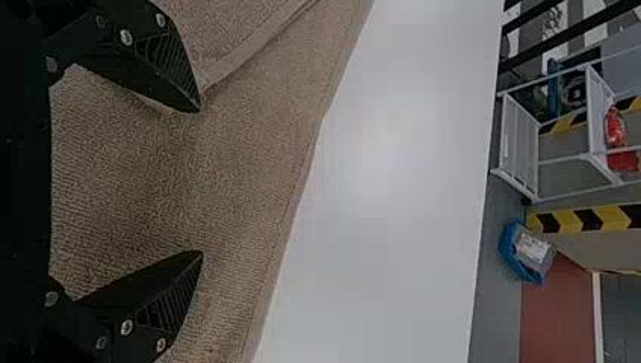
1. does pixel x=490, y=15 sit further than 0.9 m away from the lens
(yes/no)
no
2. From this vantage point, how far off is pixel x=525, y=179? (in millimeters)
It's 1891 mm away.
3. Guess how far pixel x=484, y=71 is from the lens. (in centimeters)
Somewhere near 41.4 cm.
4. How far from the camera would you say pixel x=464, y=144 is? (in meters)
Around 0.361 m.
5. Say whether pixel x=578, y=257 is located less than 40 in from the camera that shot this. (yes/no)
no
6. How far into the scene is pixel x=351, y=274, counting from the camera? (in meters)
0.252 m or so.
